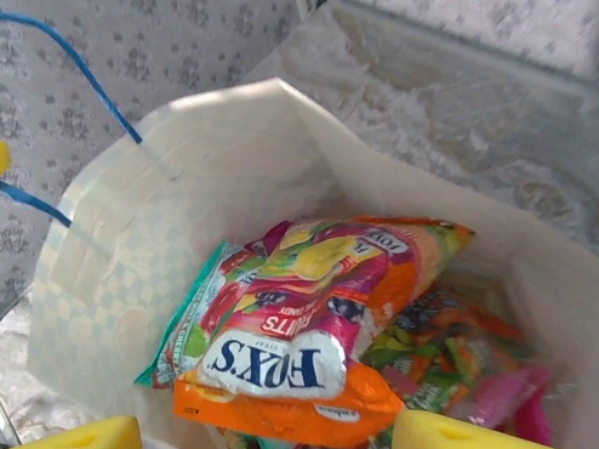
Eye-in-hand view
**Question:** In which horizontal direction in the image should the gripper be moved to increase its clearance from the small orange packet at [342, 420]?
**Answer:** left

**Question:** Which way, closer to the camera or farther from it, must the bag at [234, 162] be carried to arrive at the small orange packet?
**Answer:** closer

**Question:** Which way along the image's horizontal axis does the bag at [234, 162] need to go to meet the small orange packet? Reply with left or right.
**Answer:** right

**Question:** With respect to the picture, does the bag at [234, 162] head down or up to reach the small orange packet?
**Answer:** down

